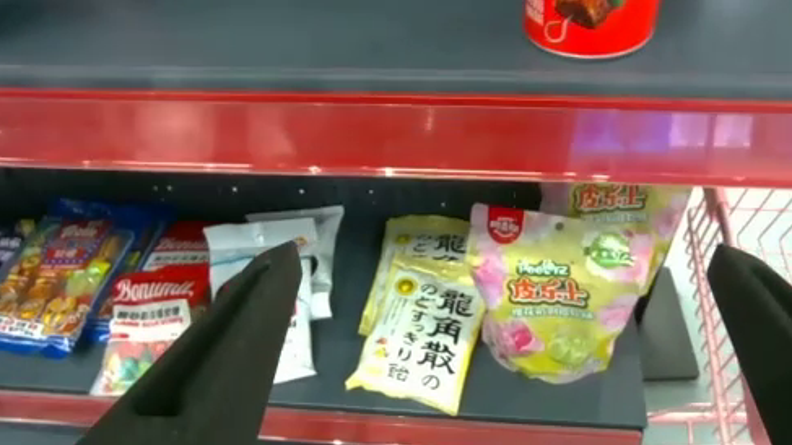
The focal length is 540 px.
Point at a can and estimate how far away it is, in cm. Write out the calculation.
Position in the image: (587, 21)
Endpoints: (526, 22), (654, 22)
Apparent span = 654 - 526 = 128 px
Physical span: about 6.0 cm
Depth = focal length * physical span / apparent span = 540 * 6.0 / 128 = 25.3 cm
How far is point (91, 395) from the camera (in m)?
0.632
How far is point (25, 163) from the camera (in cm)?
28.4
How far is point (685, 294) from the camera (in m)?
1.270
